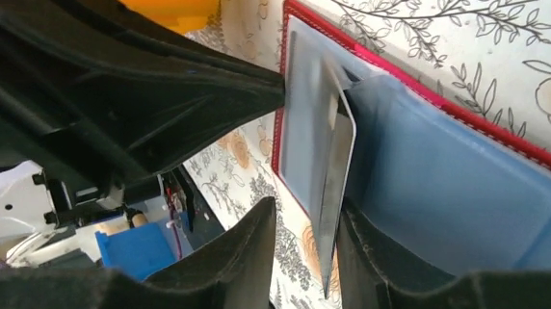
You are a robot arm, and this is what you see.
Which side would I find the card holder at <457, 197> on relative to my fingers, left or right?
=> right
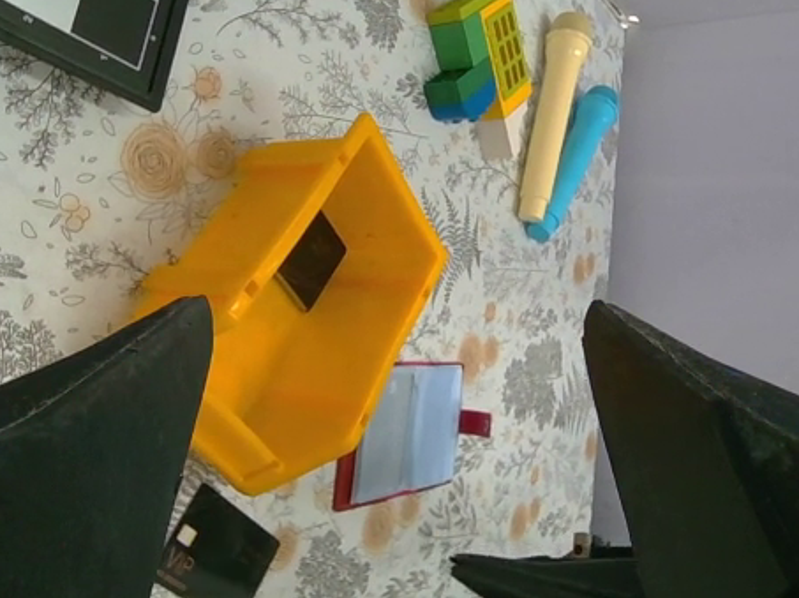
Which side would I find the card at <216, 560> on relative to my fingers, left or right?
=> left
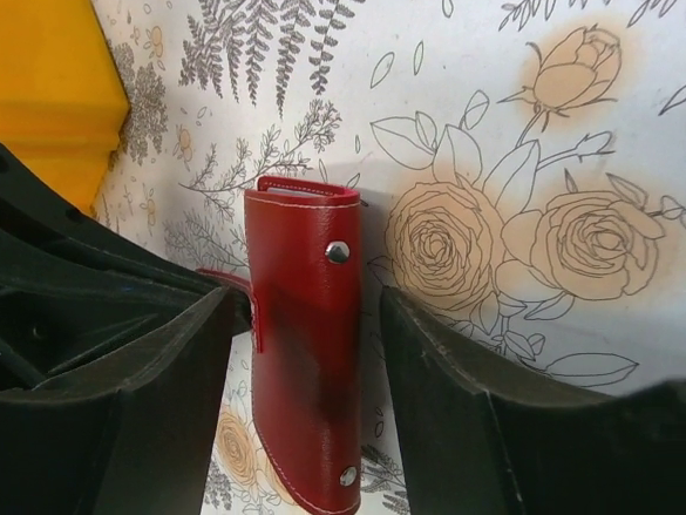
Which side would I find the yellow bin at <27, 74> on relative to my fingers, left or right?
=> left
